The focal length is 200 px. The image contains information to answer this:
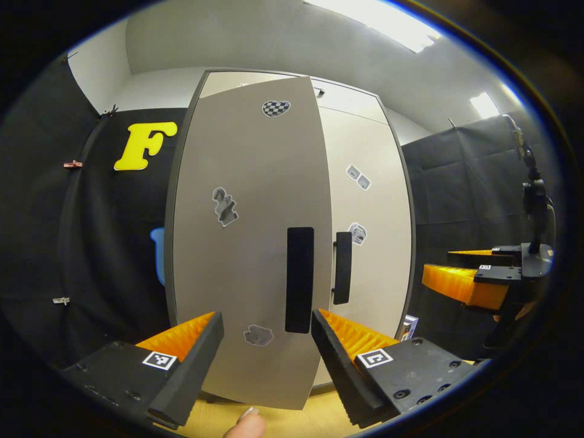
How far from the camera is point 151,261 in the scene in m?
0.666

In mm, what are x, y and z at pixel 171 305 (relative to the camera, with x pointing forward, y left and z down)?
(255, 200, 169)

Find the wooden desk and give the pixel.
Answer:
(326, 417)

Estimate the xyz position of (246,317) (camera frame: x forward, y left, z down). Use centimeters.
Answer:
(22.5, 5.7, 15.0)

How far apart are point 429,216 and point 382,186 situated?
90.8 centimetres

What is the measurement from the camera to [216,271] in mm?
243

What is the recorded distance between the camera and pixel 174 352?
0.219ft

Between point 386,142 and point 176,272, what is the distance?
57.0 centimetres

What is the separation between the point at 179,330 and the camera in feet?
0.302

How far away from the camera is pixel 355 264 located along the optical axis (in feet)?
1.194

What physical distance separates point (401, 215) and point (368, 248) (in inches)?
5.12

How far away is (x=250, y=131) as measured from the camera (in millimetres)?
252

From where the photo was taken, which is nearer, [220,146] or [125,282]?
[220,146]

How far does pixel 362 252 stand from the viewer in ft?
1.216

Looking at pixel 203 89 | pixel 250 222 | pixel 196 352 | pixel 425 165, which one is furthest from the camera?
pixel 425 165

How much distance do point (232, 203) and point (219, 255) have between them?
82 millimetres

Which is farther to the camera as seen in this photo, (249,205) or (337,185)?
(337,185)

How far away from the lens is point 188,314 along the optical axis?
24.6 cm
